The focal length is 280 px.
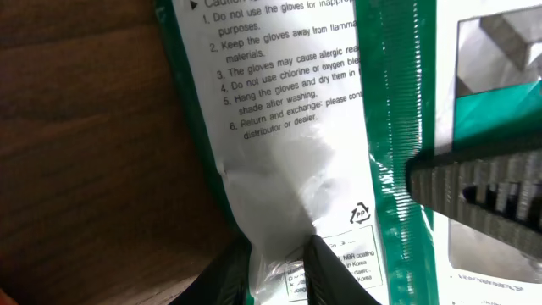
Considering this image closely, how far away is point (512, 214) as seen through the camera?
7.9 centimetres

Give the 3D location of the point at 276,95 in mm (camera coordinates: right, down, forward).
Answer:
(1, -17, 81)

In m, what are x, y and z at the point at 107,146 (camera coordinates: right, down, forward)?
(-0.048, -0.002, 0.079)

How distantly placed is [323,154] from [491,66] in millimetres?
62

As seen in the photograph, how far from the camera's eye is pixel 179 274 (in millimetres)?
92

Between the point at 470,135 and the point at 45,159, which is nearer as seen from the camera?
the point at 45,159

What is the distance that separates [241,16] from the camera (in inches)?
2.97

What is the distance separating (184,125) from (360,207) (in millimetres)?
65

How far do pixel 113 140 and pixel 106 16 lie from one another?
3.4cm

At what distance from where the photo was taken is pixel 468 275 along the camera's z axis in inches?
4.29

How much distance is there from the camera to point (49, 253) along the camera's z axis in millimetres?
79

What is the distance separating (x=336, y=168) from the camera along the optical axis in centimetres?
9.1

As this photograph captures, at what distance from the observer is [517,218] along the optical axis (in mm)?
78

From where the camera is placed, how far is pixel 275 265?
9.4 centimetres

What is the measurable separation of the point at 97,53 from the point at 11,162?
37mm
